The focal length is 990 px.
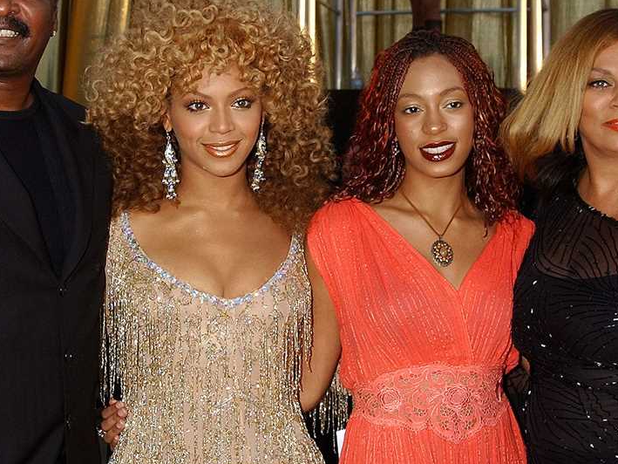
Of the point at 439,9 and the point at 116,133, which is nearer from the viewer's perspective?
the point at 116,133

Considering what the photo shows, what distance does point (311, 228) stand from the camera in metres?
2.61

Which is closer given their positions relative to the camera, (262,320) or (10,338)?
(10,338)

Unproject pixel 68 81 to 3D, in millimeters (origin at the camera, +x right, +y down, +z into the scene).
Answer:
(-2001, -1251, 8197)

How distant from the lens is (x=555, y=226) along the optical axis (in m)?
2.47

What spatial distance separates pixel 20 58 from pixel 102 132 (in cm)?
44

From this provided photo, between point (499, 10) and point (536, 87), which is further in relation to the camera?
point (499, 10)

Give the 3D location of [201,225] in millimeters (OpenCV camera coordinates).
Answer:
(-271, -17, 2502)

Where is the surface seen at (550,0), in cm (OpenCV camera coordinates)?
(180, -173, 742)

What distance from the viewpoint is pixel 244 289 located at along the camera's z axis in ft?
7.84

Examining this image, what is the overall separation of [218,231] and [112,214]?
27 cm

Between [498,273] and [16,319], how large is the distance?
121 cm

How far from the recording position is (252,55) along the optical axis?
252cm

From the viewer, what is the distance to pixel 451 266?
255cm

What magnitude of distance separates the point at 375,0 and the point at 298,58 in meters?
5.31

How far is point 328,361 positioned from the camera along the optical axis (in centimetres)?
262

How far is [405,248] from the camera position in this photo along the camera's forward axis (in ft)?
8.31

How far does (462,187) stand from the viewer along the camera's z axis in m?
2.72

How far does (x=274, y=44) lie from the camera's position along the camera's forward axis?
259 centimetres

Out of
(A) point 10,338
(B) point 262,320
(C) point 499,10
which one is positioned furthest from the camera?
(C) point 499,10

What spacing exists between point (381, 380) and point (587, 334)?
51 cm

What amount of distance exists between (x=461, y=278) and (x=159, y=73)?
0.92 metres

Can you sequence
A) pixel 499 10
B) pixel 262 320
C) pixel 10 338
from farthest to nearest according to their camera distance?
1. pixel 499 10
2. pixel 262 320
3. pixel 10 338
